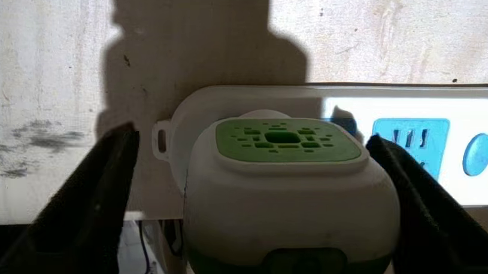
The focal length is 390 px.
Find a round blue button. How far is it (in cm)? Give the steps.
Position in the image: (478, 154)
Endpoints: (471, 176), (483, 133)
Span in pixels = sqrt((483 - 471)^2 + (176 - 133)^2) = 45 px
Actual span ≈ 1.9 cm
Distance from the camera = focal length * actual span / span in pixels = 390 * 1.9 / 45 = 16.5 cm
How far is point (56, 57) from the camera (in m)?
0.174
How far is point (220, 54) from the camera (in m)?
0.179
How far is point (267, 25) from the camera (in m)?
0.175
